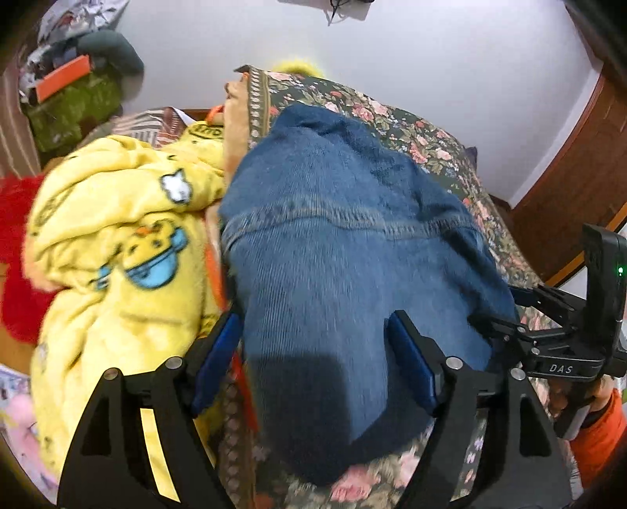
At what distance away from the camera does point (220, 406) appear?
190 millimetres

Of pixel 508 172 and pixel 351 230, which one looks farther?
pixel 508 172

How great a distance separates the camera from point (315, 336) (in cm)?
9.2

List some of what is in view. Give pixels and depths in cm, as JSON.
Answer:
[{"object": "large blue denim garment", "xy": [345, 243], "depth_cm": 11.9}]

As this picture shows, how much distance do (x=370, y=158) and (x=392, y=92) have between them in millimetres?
1222

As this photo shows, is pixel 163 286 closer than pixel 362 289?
No

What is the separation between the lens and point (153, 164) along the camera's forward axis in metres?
0.229

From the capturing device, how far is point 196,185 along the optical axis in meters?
0.250

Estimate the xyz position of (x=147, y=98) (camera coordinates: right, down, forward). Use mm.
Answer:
(-937, -863, 898)

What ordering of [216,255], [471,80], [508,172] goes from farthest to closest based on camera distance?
[508,172] > [471,80] > [216,255]

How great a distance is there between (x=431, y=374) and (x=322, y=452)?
56 mm

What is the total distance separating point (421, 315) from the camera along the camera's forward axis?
0.137 m

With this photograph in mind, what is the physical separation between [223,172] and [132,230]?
0.154 meters

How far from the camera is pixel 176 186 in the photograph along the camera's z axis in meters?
0.219

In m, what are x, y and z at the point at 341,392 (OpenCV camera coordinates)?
(0.011, 0.056, 0.085)

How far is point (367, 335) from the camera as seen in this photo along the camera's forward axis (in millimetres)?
99

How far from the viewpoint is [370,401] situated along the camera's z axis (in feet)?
0.286

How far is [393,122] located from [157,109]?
2.249ft
